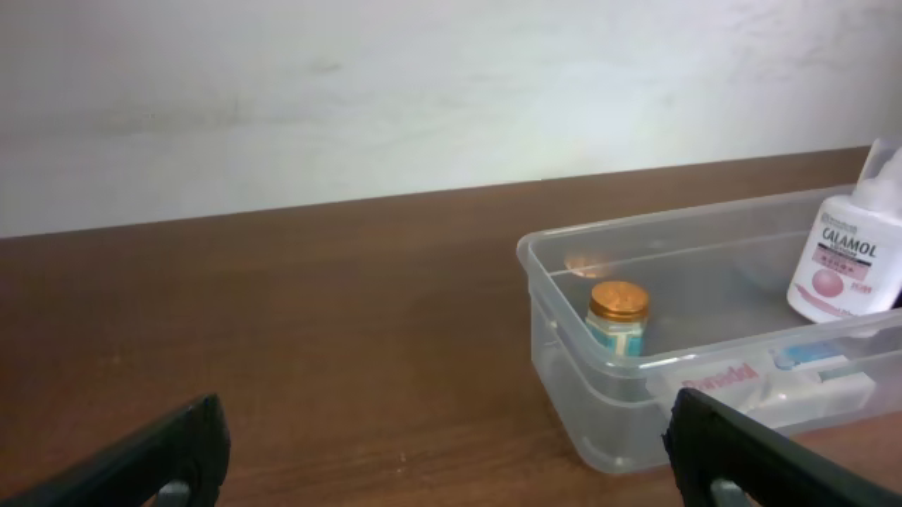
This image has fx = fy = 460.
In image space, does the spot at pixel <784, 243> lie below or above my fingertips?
The spot at pixel <784, 243> appears above the fingertips in the image.

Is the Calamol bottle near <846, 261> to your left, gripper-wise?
no

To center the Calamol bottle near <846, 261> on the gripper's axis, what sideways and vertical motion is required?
Shift 0.288 m right and 0.078 m down.

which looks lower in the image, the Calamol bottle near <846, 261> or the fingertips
In the image, the fingertips appear lower than the Calamol bottle near <846, 261>.

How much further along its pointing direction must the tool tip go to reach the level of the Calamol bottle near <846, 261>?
The Calamol bottle near <846, 261> is 0.225 m ahead.

